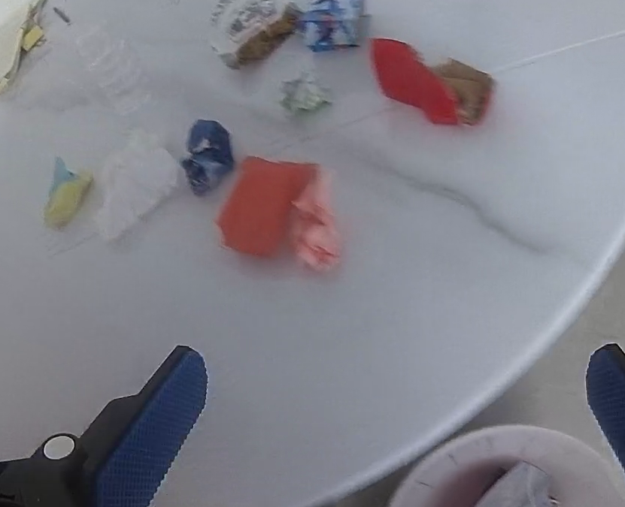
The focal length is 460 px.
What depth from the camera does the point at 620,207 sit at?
244mm

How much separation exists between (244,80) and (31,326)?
0.293 metres

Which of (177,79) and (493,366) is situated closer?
(493,366)

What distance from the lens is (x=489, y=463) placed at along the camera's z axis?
0.528 meters

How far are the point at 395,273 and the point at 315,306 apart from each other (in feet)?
0.171

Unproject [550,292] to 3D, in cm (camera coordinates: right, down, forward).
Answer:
(13.3, 2.4, 23.8)

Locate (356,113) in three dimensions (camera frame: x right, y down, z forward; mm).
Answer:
(32, -107, 345)

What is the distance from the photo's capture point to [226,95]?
403 mm

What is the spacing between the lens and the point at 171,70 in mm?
455

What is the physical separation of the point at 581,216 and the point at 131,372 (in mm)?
313

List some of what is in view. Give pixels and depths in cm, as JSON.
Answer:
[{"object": "blue crumpled wrapper", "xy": [207, 156], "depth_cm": 34.6}, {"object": "printed bag", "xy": [254, 23], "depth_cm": 39.8}, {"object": "blue-white box", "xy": [335, 17], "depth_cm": 34.8}, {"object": "red box", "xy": [420, 79], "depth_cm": 29.5}, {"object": "orange carton", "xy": [265, 211], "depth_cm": 29.9}, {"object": "yellow-blue packet", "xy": [68, 192], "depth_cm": 38.3}]

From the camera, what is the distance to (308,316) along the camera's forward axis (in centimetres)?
27.7

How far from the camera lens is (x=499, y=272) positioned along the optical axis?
254 mm

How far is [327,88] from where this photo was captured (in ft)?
1.207

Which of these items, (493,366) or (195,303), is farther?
(195,303)

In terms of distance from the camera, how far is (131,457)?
0.079 m

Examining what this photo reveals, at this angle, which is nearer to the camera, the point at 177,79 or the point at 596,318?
the point at 177,79

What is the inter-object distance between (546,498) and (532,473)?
0.154ft
